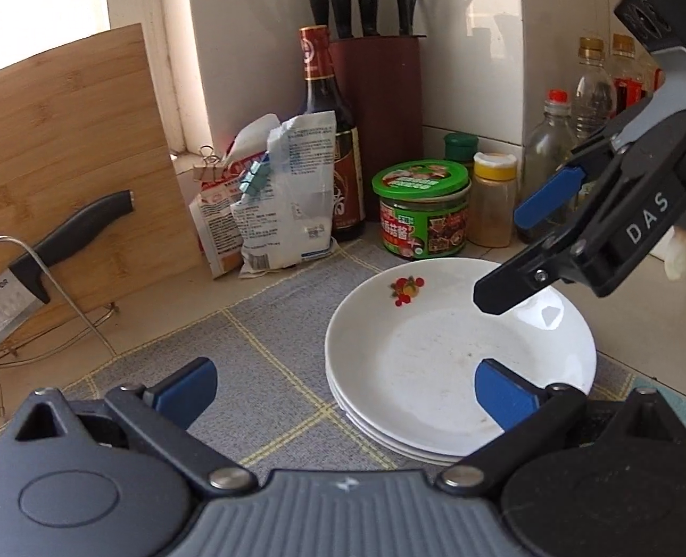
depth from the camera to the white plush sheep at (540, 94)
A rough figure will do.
Not in frame.
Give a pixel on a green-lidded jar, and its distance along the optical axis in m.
(423, 208), 0.38 meters
